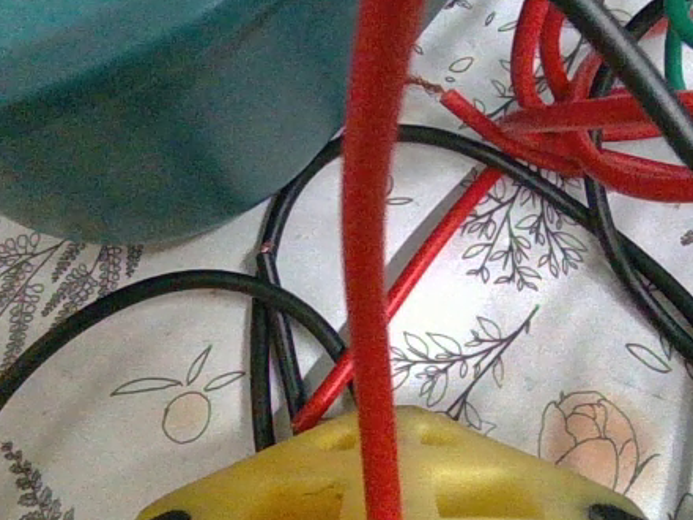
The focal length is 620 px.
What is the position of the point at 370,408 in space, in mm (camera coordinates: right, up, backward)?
(2, -12, -51)

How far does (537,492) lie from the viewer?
6.8 cm

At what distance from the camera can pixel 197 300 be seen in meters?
0.11

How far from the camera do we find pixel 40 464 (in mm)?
105

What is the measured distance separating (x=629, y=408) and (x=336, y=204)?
61mm

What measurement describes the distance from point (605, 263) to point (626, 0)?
0.189 feet

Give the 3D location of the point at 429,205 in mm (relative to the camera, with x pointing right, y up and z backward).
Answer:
(15, 10, -112)

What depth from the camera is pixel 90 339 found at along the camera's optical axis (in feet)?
0.36

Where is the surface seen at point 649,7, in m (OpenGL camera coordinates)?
(0.058, 0.048, -0.111)

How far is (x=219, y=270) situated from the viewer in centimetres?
10.9

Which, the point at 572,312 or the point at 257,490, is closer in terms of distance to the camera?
the point at 257,490

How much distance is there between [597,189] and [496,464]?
54 mm

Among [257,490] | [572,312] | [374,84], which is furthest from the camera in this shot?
[572,312]

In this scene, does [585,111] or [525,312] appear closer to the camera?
[585,111]

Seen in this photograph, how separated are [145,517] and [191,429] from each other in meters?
0.04

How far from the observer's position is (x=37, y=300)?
113 mm

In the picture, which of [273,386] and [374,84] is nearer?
[374,84]

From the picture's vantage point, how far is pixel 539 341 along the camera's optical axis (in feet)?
0.34

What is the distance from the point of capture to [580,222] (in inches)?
4.22

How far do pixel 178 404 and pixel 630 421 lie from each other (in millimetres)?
74

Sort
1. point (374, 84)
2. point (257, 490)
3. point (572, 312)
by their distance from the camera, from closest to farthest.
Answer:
point (374, 84)
point (257, 490)
point (572, 312)

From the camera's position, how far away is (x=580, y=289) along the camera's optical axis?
0.10m
